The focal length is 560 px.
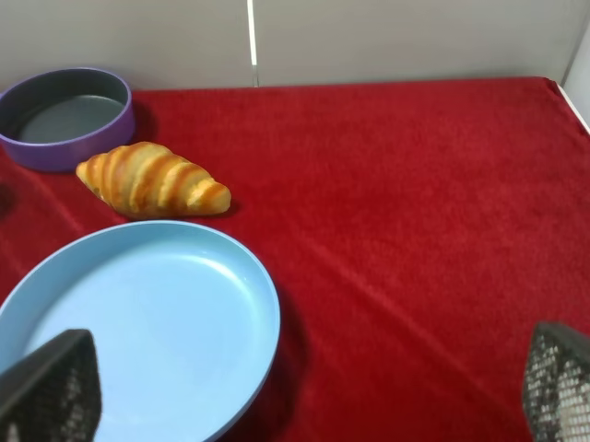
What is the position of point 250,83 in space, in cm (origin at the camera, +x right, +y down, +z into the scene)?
(-5.5, -16.4, 66.7)

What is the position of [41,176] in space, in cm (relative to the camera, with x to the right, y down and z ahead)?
(-25.1, -4.5, 55.6)

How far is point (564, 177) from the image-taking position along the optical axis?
21.48 inches

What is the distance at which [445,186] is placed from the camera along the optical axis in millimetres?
537

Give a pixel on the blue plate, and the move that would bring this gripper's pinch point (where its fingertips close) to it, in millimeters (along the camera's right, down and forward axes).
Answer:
(138, 321), offset (-122, 46, 305)

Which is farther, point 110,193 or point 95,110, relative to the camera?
point 95,110

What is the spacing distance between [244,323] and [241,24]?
13.79 inches

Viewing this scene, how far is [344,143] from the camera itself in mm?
586

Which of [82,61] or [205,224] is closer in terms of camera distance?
[205,224]

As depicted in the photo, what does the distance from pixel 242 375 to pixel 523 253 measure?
25.7 cm

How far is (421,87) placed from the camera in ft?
2.17

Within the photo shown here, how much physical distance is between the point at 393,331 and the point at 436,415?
0.07 m

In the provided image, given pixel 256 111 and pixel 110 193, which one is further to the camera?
pixel 256 111

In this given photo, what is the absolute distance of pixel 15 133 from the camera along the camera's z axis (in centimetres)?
59.5

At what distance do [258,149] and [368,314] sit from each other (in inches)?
8.93

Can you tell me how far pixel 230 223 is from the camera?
506 millimetres

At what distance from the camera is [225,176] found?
551 millimetres

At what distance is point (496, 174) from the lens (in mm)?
548
